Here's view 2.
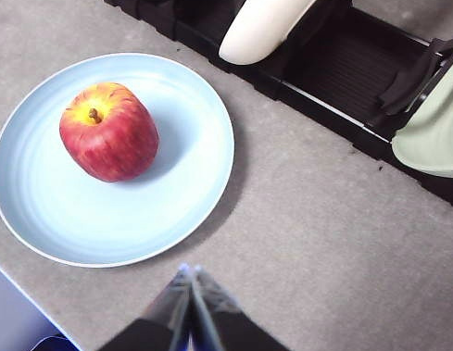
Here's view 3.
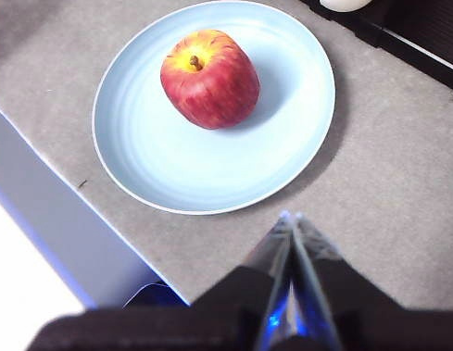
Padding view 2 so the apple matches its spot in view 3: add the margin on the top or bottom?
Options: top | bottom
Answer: bottom
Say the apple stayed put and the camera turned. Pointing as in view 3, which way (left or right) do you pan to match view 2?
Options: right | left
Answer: right
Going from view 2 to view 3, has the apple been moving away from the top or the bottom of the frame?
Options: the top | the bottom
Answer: the bottom
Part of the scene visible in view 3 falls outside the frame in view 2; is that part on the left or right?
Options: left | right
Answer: left
